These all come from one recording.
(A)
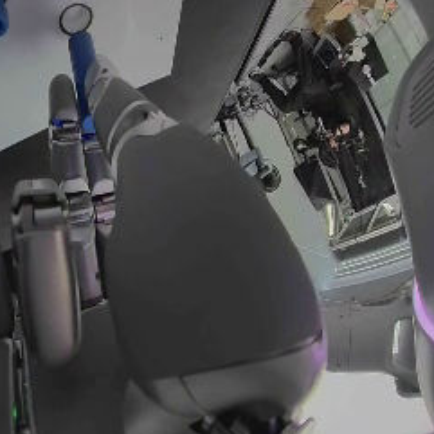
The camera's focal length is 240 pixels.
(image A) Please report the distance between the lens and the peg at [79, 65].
0.11 m, roughly.
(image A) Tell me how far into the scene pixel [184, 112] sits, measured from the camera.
Its depth is about 0.35 m.
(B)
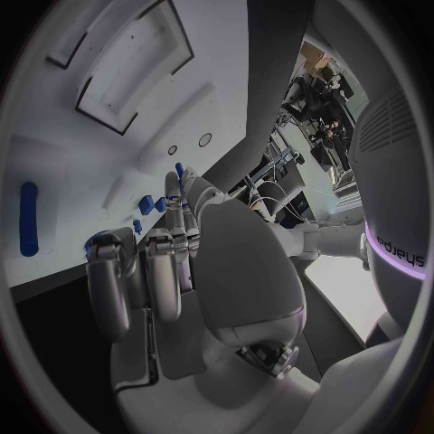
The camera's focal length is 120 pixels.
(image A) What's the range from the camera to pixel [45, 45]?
Somewhere near 0.11 m.
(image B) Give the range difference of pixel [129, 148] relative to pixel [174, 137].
Depth difference is -0.03 m.
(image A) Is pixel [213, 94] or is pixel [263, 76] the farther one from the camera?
Pixel [263, 76] lies farther out.
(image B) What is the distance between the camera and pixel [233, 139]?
About 0.23 m.
